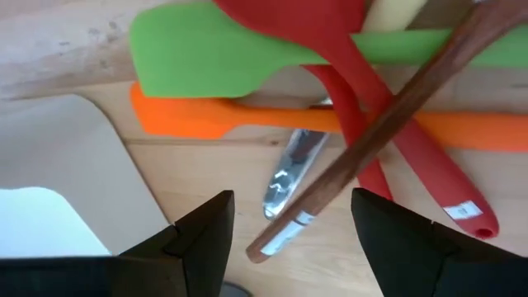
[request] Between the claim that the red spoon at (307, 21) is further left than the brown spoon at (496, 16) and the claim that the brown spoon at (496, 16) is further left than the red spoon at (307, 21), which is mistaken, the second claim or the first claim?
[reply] The second claim.
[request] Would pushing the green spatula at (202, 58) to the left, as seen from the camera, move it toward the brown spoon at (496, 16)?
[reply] No.
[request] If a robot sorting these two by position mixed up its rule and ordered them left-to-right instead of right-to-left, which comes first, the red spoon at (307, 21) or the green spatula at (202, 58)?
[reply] The green spatula.
